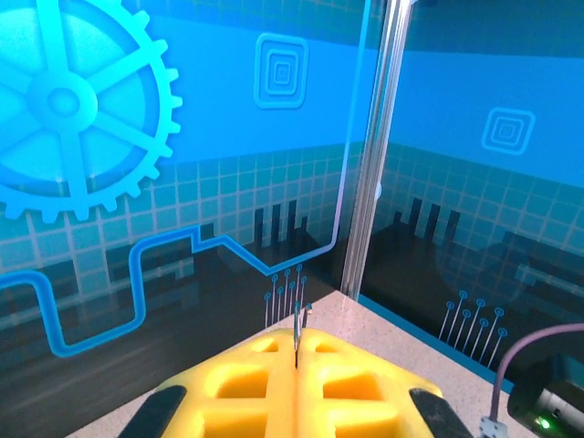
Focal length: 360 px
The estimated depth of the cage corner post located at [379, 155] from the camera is 807 millimetres.
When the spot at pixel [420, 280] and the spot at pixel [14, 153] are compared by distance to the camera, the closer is the spot at pixel [14, 153].
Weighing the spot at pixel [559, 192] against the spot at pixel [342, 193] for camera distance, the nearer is the spot at pixel [559, 192].
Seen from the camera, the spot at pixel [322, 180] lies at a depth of 757 millimetres.
